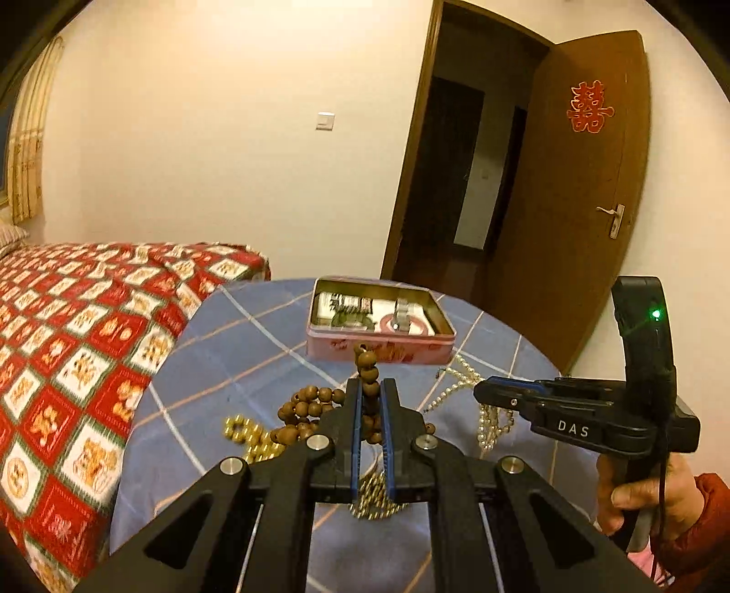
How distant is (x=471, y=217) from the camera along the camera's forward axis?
10.046 ft

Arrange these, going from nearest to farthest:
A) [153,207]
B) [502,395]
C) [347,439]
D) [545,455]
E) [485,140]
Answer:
[347,439] → [502,395] → [545,455] → [153,207] → [485,140]

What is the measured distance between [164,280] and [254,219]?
1.112 m

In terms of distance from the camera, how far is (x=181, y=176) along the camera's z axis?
1.208m

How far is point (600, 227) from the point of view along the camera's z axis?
2.842 ft

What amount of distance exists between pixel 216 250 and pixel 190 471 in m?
0.587

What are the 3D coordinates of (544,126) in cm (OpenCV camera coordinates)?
(106.0, -113.3, 115.6)

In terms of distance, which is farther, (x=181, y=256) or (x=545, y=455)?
(x=181, y=256)

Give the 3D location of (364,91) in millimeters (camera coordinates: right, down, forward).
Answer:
(-17, -1141, 1107)

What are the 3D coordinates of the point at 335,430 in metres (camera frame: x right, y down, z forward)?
(-0.010, 0.037, 0.084)

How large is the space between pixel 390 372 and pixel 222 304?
27.7cm

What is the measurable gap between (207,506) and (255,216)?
159.0 centimetres

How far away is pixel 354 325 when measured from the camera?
436mm

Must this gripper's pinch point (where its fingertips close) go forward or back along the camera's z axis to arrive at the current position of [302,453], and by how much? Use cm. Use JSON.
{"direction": "back", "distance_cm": 6.1}

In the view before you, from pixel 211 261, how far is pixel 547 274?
4.870ft

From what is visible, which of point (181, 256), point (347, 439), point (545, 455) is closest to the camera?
point (347, 439)

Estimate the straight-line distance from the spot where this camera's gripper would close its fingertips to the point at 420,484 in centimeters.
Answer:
7.1

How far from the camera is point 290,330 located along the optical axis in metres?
0.395

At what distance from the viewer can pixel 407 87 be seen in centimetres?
109.8

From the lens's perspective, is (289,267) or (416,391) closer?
(416,391)

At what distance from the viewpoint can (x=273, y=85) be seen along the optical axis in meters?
1.036

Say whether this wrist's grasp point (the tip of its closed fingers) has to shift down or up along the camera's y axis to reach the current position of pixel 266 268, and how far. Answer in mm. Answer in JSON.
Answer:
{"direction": "up", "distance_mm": 156}

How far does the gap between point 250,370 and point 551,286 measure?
4.715 ft

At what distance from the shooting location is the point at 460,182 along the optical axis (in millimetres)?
2825

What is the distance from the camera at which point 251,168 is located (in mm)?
1263

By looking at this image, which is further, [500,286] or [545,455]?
[500,286]

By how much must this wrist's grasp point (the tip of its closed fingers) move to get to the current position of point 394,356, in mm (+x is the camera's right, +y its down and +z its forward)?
(35, 21, 235)
